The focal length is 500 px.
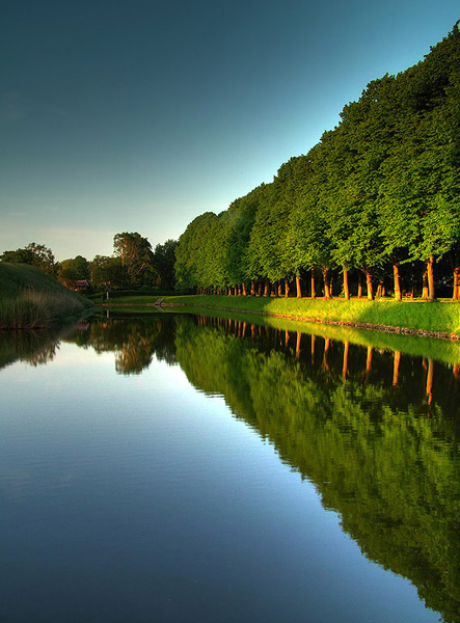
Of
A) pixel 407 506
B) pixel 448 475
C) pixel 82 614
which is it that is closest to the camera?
pixel 82 614

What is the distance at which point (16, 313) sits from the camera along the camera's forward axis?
1206 inches

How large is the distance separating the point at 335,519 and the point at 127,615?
2503 millimetres

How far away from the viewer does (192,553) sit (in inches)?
181

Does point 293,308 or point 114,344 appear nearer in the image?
point 114,344

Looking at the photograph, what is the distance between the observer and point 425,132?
104 ft

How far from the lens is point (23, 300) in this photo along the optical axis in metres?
32.0

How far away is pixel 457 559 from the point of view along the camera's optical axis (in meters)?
4.64

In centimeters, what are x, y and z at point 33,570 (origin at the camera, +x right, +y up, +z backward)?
(-169, -223, -431)

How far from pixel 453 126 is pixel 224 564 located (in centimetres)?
3062

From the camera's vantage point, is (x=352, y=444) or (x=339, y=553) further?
(x=352, y=444)

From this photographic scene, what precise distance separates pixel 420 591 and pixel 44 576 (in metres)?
3.16

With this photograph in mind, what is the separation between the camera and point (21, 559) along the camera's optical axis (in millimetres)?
4492

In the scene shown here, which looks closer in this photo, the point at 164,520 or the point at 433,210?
the point at 164,520

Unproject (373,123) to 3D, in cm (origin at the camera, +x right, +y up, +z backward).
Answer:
(1072, 1410, -3753)

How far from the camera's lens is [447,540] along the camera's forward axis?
4977 mm

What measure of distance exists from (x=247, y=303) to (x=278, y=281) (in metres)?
4.88

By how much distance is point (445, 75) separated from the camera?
32500 millimetres

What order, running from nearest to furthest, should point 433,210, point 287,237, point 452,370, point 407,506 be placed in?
1. point 407,506
2. point 452,370
3. point 433,210
4. point 287,237

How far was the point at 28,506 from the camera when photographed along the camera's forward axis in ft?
18.4

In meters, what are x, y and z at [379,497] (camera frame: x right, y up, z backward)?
(1.76, -2.19, -5.89)

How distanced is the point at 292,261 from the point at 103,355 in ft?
103

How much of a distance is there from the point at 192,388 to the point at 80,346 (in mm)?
12032
